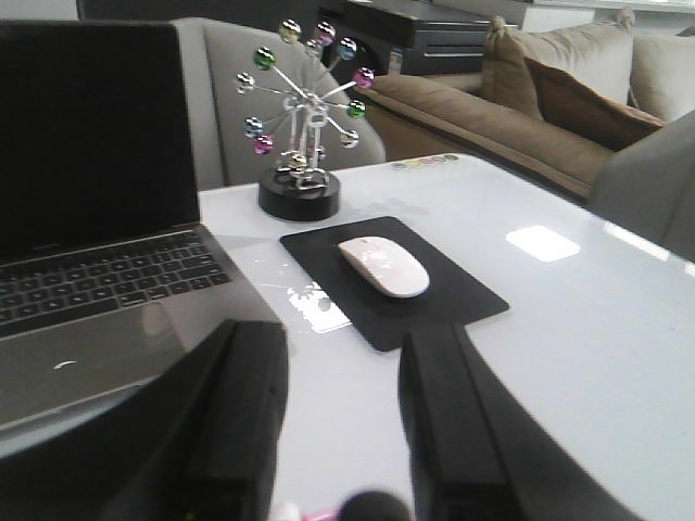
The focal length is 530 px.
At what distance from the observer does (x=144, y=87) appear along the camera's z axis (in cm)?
51.4

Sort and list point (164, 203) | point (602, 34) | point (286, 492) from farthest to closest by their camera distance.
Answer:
point (602, 34), point (164, 203), point (286, 492)

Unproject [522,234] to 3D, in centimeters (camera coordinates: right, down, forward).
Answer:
(22.2, -0.2, 67.9)

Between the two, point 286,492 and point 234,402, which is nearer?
point 234,402

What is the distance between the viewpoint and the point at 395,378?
43.2cm

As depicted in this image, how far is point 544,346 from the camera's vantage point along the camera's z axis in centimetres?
48.9

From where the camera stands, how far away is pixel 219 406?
3.49 inches

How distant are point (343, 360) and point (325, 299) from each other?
8.5 centimetres

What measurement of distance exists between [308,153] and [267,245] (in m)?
0.149

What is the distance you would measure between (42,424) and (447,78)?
1.687 metres

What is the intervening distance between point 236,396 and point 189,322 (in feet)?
1.243

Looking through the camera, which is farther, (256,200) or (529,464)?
(256,200)

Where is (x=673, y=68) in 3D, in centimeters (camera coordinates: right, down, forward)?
(135.4, -69.8, 223.4)

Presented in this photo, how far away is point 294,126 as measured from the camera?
654 mm

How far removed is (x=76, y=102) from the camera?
48.7 centimetres

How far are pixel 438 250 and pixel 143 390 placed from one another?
0.548m

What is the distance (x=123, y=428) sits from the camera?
7.5cm

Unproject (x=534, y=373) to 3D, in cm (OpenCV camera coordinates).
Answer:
(15.9, 11.7, 45.6)

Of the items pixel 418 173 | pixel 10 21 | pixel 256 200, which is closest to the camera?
pixel 10 21

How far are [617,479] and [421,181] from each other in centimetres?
49.5

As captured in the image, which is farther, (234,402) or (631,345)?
(631,345)

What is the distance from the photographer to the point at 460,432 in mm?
81

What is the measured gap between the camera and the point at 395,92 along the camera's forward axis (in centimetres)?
159.1
